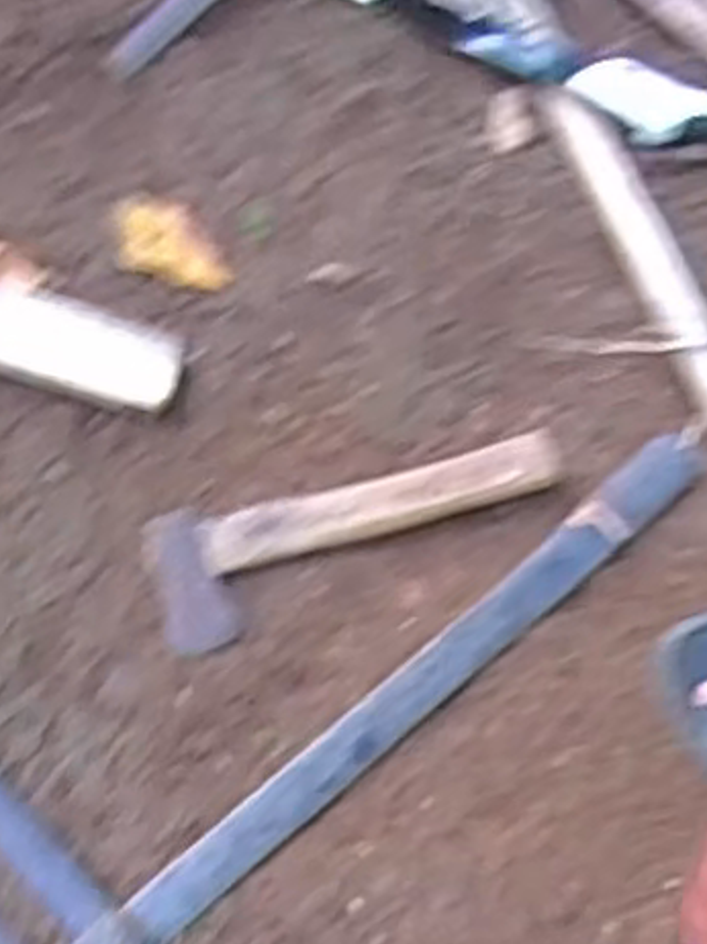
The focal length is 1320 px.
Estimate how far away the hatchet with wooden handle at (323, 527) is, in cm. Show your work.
Edge pixels: (151, 581), (562, 480)
True size ~ 27.3 cm
Size in the image = sqrt((562 - 151)**2 + (581 - 480)**2) = 423 px
Distance = focal length * true size / size in the image = 1320 * 27.3 / 423 = 85.2 cm
